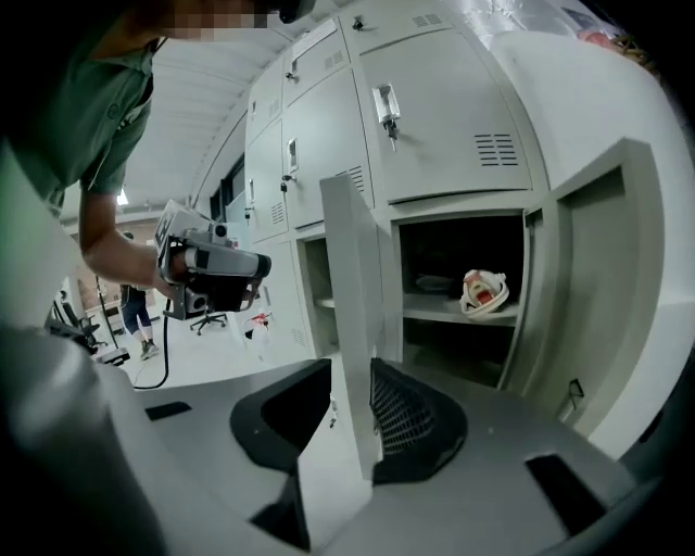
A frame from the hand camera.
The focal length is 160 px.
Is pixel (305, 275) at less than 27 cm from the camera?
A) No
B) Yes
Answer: A
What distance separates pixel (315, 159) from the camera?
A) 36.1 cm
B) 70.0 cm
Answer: A
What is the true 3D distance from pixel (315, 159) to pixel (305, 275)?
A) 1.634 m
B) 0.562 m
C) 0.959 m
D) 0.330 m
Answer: D
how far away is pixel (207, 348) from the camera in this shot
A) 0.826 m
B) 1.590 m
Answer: B
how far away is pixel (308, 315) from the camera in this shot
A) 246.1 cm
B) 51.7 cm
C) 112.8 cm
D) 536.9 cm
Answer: B
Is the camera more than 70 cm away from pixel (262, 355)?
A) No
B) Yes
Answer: B
